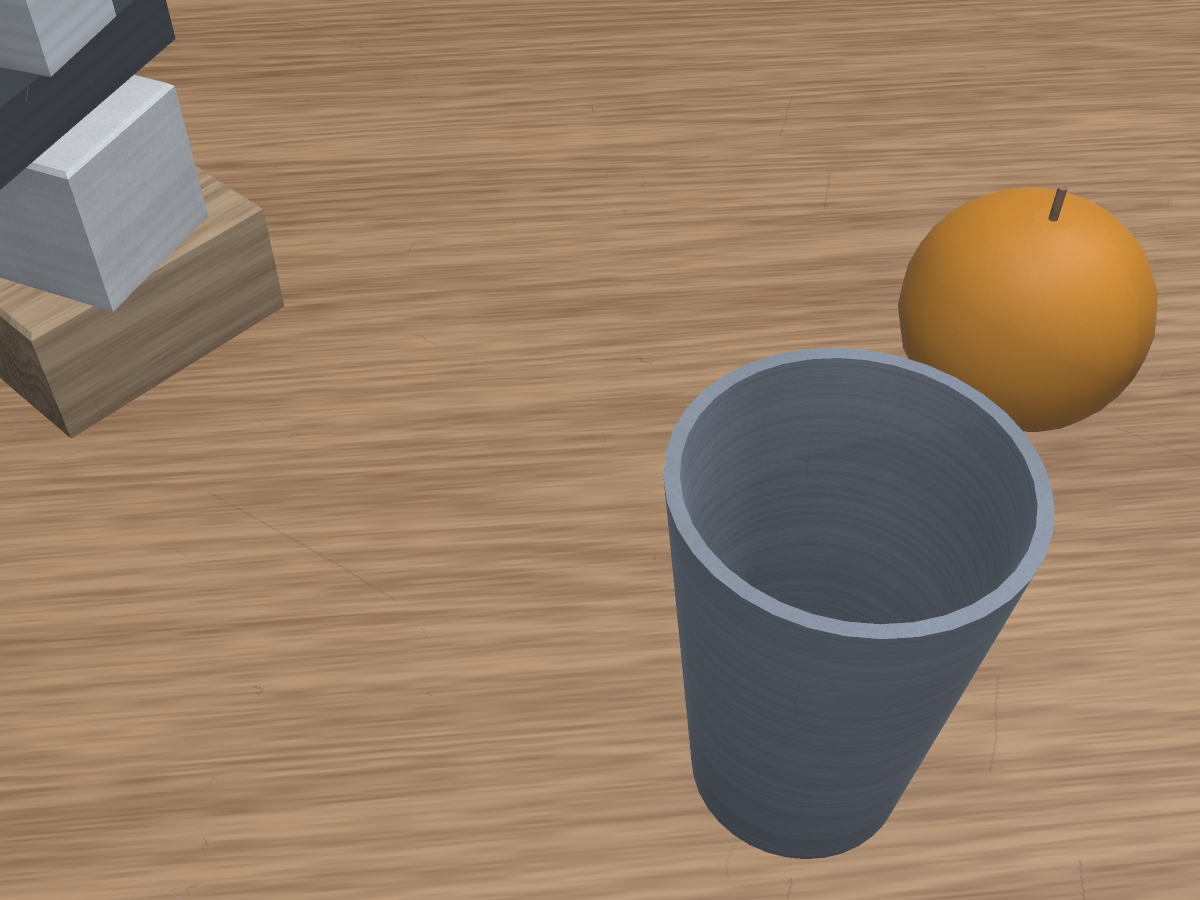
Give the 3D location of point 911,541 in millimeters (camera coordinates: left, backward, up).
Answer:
(-67, -291, -20)

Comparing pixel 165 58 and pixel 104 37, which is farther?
pixel 165 58

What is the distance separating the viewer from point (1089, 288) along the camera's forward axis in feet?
1.15

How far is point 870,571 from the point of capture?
11.97 inches

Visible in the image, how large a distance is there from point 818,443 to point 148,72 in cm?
35.9

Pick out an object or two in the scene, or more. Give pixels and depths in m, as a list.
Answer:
- cup [848, 539]: 0.301 m

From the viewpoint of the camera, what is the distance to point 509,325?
0.43m

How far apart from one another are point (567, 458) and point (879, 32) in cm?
26.6

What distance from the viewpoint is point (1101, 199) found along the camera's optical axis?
1.553 ft

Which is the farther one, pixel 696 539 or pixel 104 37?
pixel 104 37

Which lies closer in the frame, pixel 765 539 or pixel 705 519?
pixel 705 519

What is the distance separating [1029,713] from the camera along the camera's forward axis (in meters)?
0.33

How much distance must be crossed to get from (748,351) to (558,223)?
0.288 feet

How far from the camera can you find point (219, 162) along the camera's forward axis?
0.49m

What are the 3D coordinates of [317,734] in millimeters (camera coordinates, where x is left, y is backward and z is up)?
(68, -326, -69)

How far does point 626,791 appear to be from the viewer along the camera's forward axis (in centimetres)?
31.6

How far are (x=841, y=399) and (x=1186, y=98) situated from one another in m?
0.32

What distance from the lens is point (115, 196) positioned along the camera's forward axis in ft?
1.16
